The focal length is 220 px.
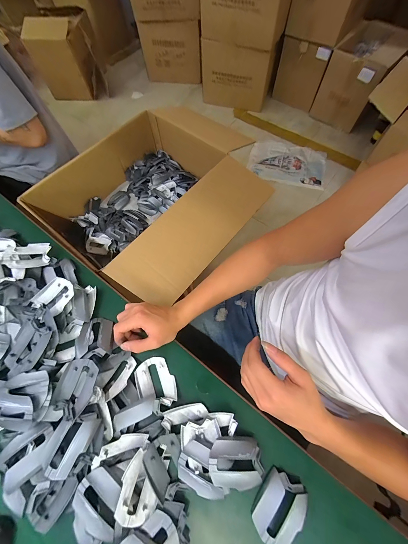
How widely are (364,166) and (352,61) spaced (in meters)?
0.611

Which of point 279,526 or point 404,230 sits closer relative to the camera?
point 404,230

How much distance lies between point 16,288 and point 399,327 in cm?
59.4

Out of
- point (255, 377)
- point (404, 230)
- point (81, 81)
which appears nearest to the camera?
point (404, 230)

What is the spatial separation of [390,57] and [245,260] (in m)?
1.883

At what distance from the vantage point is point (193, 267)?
542 mm

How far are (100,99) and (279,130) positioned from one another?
4.900 feet

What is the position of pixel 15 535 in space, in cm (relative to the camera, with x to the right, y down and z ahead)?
(-26.1, 36.6, 30.5)

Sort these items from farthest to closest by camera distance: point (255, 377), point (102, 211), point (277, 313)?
point (102, 211), point (277, 313), point (255, 377)

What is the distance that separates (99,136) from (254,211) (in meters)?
1.843

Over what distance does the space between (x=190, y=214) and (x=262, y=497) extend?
0.554m

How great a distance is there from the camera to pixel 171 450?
32.7cm

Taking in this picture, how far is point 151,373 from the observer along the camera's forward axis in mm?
386

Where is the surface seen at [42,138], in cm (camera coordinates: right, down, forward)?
(-45.9, -37.7, 62.3)

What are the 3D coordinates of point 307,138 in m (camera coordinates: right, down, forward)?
(0.750, -0.966, 1.589)

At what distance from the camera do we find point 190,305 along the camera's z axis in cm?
42.3

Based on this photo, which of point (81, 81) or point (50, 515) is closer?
point (50, 515)

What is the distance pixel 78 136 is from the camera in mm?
1782

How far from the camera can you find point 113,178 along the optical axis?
2.633 feet

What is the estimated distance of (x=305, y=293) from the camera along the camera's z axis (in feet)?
1.285

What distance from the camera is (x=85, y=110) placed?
1756 millimetres

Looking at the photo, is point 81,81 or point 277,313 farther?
point 81,81

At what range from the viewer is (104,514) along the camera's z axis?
0.947 ft
